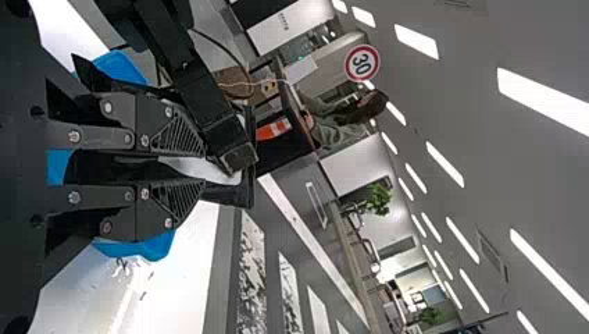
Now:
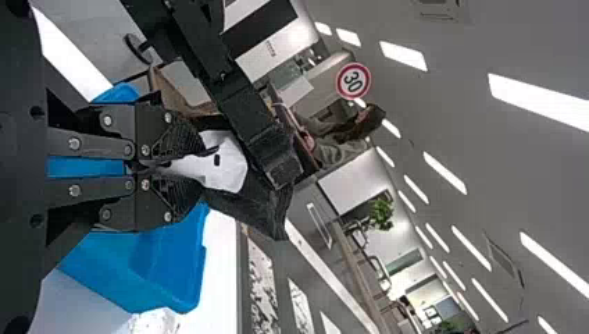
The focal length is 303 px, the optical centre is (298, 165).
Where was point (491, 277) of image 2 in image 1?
[478, 270]
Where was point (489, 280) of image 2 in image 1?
[476, 272]
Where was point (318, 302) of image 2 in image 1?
[306, 277]
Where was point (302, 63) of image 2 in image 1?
[315, 39]
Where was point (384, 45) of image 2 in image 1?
[398, 28]
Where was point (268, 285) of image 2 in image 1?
[258, 257]
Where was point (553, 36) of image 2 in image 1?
[568, 35]
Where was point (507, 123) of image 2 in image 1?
[511, 120]
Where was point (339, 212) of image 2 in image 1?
[338, 193]
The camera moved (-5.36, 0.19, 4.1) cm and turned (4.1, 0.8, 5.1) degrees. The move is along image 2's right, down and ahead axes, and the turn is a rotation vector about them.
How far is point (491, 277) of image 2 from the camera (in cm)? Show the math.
Same point in image 1: (478, 270)
Lens distortion: small
Corrected for the turn = (478, 270) rotated by (-4.1, -0.8, -5.1) degrees = (487, 277)
Parallax in x = 487 - 491 = -4 px, too small to triangulate
Estimated depth ≈ 515.7 cm
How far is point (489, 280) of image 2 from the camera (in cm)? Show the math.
Same point in image 1: (476, 272)
Lens distortion: small
Corrected for the turn = (476, 272) rotated by (-4.1, -0.8, -5.1) degrees = (485, 279)
Parallax in x = 485 - 489 = -4 px, too small to triangulate
Estimated depth ≈ 525.3 cm
